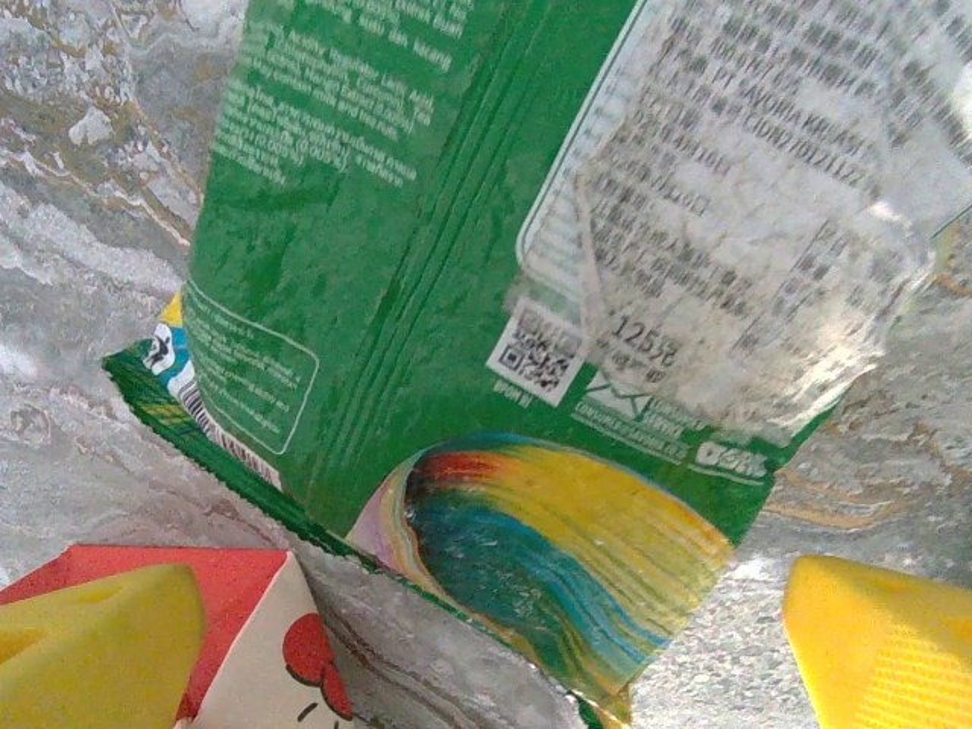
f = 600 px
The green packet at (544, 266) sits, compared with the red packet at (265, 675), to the right in the photo.
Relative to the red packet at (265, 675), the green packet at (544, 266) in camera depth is closer.
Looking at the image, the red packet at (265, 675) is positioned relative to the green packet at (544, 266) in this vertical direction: down.
